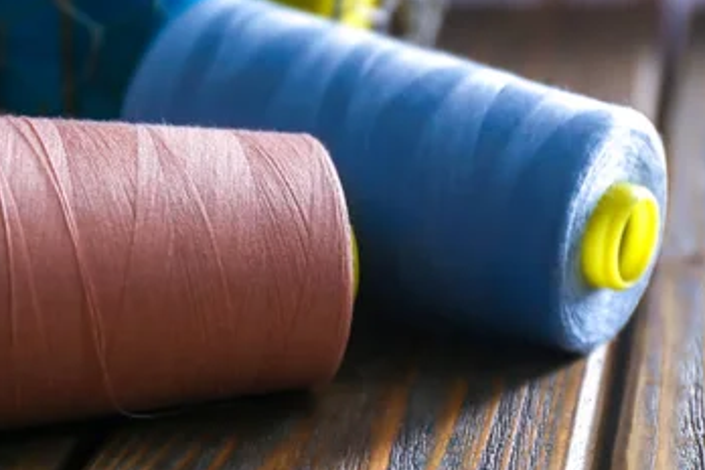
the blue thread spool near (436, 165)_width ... 5.0cm.
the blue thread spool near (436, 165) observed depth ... 40.5cm.
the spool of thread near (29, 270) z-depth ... 36.1cm.
